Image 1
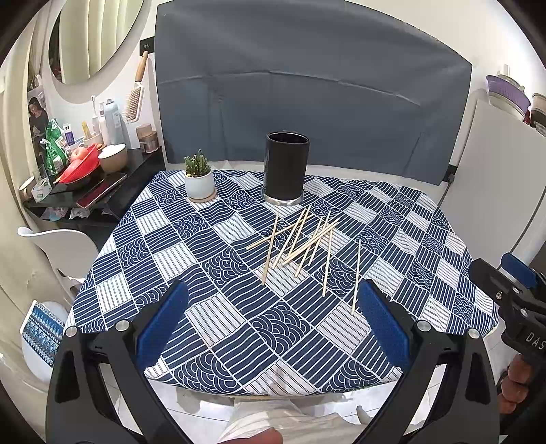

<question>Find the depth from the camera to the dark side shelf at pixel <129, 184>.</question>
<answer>50.0 centimeters.</answer>
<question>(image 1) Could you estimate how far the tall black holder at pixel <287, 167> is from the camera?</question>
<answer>47.5 centimeters from the camera.</answer>
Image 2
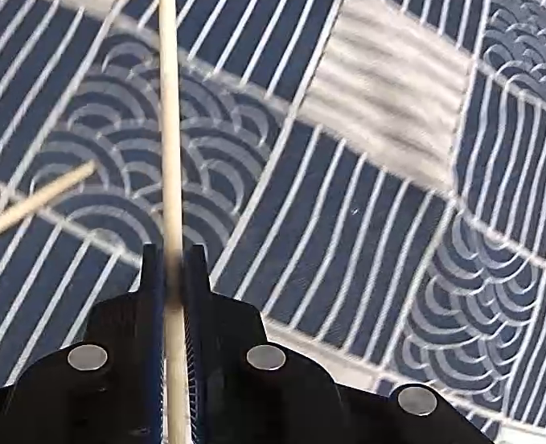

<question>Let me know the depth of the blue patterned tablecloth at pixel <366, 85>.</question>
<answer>I'd say 19.3 centimeters.</answer>
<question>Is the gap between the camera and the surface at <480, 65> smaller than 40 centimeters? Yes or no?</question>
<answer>Yes</answer>
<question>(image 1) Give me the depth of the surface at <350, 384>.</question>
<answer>Approximately 22.2 centimeters.</answer>
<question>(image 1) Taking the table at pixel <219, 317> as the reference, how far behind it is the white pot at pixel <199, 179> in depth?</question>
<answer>Something like 18.1 centimeters.</answer>
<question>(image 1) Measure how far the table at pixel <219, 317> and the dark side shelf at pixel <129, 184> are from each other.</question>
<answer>Around 46.8 centimeters, point to point.</answer>
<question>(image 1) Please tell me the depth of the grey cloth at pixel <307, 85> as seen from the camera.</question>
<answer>It's 53.7 centimeters away.</answer>
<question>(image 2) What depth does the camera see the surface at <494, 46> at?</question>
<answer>Maybe 22.0 centimeters.</answer>
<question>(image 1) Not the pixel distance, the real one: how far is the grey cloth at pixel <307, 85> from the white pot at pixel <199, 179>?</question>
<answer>Roughly 42.8 centimeters in a straight line.</answer>
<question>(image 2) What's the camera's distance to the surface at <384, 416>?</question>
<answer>Around 8.1 centimeters.</answer>
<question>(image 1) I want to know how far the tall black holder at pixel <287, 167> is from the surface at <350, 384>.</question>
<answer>44.9 centimeters</answer>
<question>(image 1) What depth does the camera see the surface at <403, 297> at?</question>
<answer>Looks like 33.5 centimeters.</answer>
